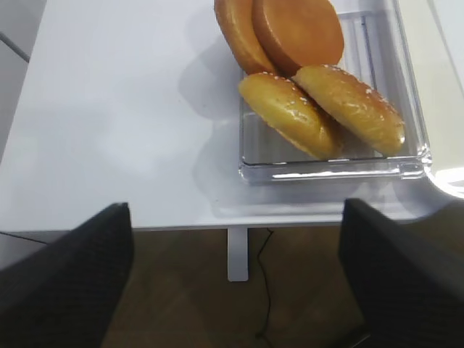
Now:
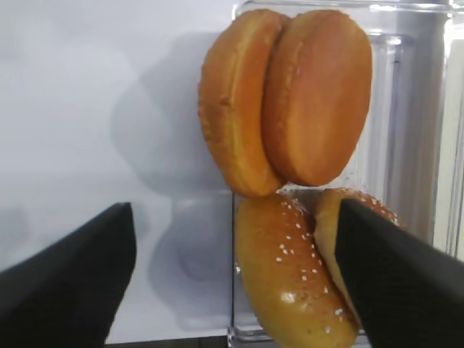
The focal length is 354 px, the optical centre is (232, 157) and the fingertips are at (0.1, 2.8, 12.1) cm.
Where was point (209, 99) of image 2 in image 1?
out of view
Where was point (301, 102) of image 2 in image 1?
[272, 3]
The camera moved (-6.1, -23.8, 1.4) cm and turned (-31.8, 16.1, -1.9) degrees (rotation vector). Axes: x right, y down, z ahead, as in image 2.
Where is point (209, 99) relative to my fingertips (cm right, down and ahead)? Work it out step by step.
Same point in image 1: out of view, so can't triangulate
Depth by eye ≈ 15.2 cm
Right of the camera = (x - centre x) × depth / focal length = (209 - 232) × 15.2 / 354 = -1.0 cm
Down from the camera = (y - centre y) × depth / focal length = (99 - 157) × 15.2 / 354 = -2.5 cm
From the fingertips = (right, down, depth) - fingertips = (-1.0, -2.5, 15.2) - (0.1, 2.8, 12.1) = (-1.1, -5.3, 3.1) cm
Between the fingers? no
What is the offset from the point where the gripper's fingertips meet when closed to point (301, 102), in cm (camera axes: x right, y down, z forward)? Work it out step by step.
Same point in image 1: (272, 3)
Lens distortion: small
Corrected for the turn = (272, 3) rotated by (31.8, -16.1, 1.9) degrees = (175, -357)
Parallax in y = -357 - 102 = -459 px
Pixels from centre = -357 - 157 = -514 px
Depth = (focal length × move down - pixels from centre × move ahead) / parallax = (354 × (-23.8) - (-514) × 1.4) / (-459) = (-8425.2 - (-719.6)) / (-459) = -7705.6 / (-459) = 16.8 cm
Right of the camera = (x - centre x) × depth / focal length = (301 - 232) × 16.8 / 354 = 3.3 cm
Down from the camera = (y - centre y) × depth / focal length = (102 - 157) × 16.8 / 354 = -2.6 cm
From the fingertips = (right, down, depth) - fingertips = (3.3, -2.6, 16.8) - (0.1, 2.8, 12.1) = (3.2, -5.4, 4.7) cm
Between the fingers? no
